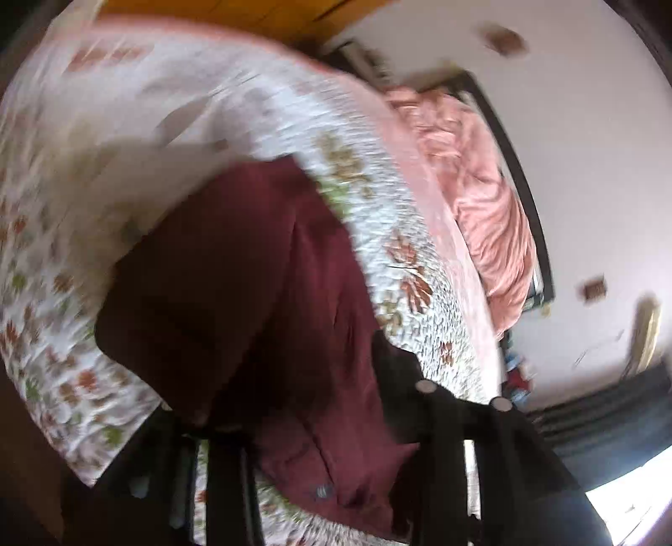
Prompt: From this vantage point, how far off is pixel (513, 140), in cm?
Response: 135.0

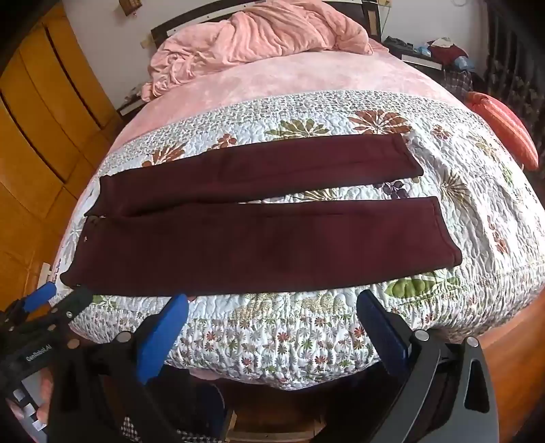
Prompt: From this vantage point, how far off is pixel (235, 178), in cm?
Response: 40.3

